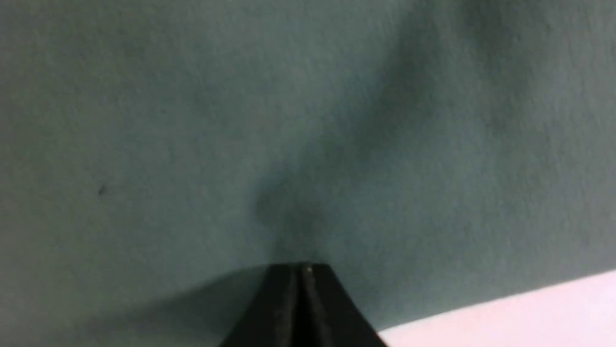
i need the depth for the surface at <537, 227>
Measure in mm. Looks like 119 mm.
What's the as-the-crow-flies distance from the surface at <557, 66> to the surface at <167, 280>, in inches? My estimate is 3 in.
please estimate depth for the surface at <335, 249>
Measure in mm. Approximately 116 mm.
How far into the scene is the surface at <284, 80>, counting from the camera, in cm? Roughly 11 cm.
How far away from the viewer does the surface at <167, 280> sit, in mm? The depth is 115 mm.
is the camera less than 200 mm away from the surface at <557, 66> Yes.
